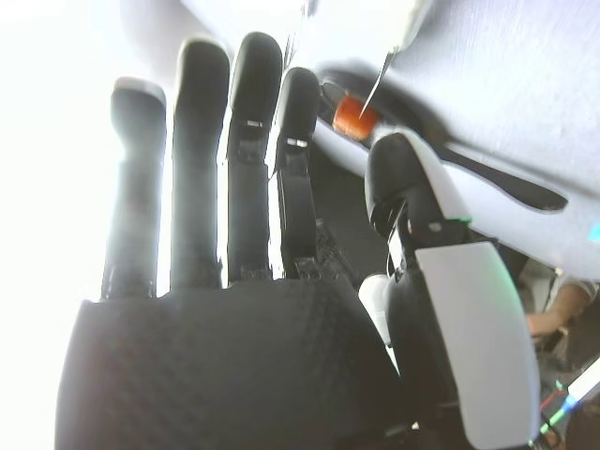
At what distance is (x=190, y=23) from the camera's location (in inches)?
14.38

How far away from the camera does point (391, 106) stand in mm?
273

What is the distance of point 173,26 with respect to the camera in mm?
357
